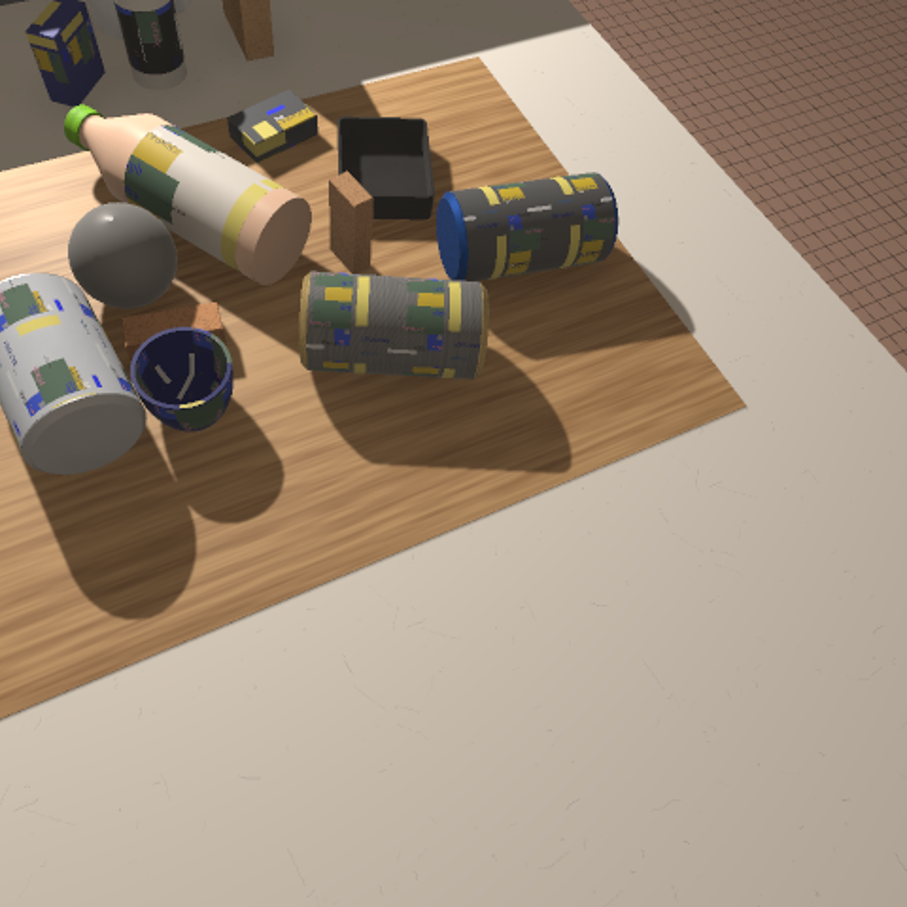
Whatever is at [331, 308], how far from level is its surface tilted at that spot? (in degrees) 22
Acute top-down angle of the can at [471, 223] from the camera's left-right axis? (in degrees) 16
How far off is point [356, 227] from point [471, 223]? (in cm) 8
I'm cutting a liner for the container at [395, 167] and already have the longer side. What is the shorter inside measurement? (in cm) 7
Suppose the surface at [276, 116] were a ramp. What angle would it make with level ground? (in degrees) 0
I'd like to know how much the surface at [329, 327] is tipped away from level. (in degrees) 44
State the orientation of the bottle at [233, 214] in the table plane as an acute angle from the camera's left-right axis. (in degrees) 32
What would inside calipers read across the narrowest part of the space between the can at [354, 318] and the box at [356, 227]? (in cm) 4
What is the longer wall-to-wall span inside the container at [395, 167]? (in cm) 9
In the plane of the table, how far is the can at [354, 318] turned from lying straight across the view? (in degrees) 1
